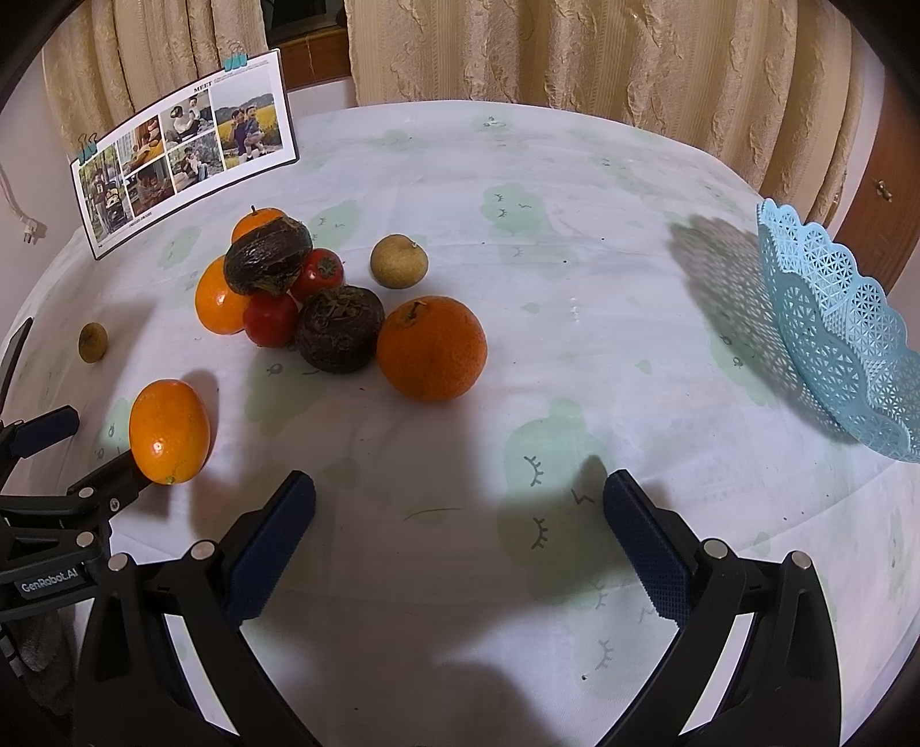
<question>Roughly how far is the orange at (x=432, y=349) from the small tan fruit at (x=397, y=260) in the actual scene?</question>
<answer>Just about 2.6 in.</answer>
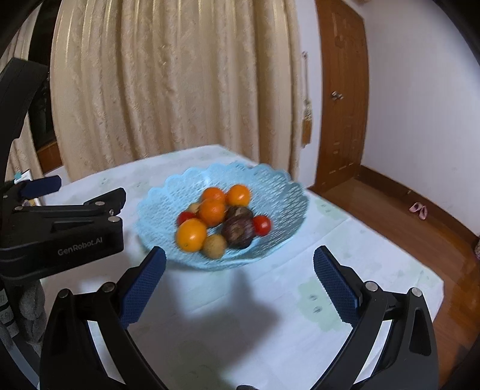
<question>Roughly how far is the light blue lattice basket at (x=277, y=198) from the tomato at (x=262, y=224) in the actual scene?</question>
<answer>Just about 2.3 in.</answer>
